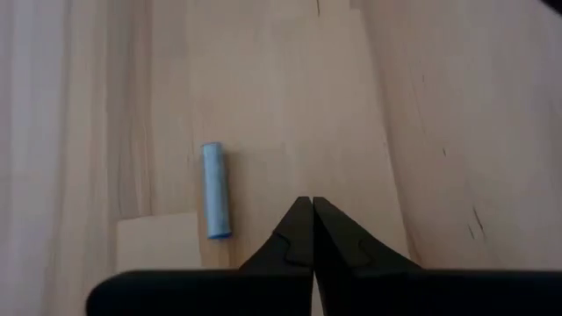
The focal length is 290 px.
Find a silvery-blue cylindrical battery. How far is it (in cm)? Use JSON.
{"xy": [219, 232], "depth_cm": 12.8}
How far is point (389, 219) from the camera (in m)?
0.123
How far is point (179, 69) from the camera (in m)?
0.147
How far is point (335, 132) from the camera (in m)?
0.133
